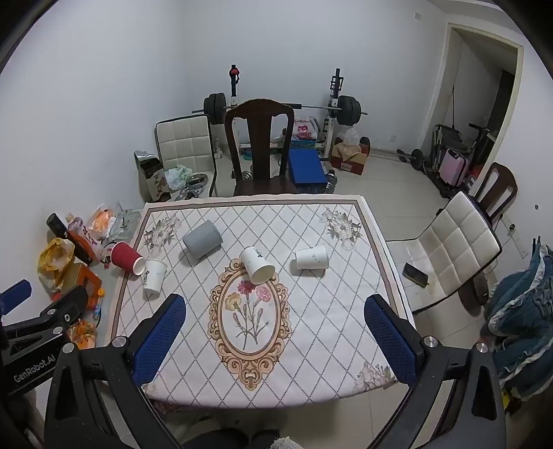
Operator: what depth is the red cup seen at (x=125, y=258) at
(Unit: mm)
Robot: approximately 536 mm
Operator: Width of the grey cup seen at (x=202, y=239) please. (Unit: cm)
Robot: approximately 10.2 cm
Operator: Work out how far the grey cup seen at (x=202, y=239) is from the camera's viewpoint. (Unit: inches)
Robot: approximately 23.0 in
